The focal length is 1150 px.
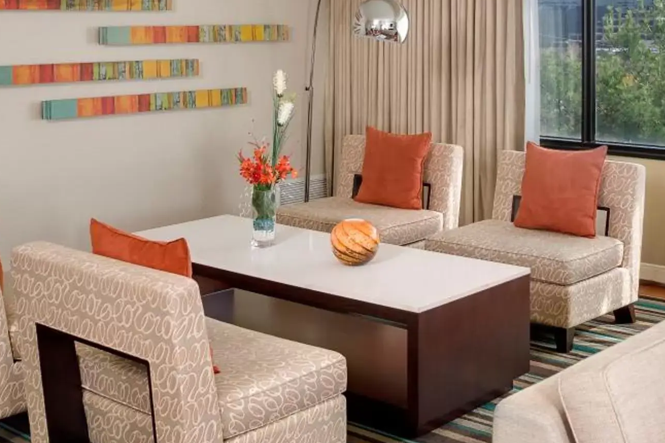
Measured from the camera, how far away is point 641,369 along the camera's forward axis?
2.08 meters

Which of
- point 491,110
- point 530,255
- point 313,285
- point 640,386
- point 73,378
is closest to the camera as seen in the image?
point 640,386

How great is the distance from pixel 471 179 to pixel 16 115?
253 centimetres

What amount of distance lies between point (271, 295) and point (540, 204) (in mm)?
1694

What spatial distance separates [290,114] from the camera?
5.55 m

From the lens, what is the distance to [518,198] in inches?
219

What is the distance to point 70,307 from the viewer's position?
3151 mm

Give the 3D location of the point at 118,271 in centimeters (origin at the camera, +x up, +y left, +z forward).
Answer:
(-13, 56, 301)

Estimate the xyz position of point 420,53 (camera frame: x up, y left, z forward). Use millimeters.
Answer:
(968, -506, 6610)

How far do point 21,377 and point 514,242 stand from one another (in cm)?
229

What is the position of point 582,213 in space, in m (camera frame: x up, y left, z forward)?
(0.04, -1.12, 5.19)

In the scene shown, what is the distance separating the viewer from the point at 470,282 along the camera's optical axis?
4127mm

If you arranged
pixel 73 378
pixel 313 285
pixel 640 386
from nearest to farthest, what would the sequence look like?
pixel 640 386 → pixel 73 378 → pixel 313 285

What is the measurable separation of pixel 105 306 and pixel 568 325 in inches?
94.6

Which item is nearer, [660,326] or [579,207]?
[660,326]

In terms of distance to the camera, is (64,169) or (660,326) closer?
(660,326)

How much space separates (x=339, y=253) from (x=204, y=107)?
2.28 meters

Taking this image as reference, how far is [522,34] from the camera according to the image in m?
6.19

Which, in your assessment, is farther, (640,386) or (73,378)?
(73,378)

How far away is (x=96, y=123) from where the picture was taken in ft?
19.0

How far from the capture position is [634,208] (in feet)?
17.0

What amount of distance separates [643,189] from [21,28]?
2978 mm

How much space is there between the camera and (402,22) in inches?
207
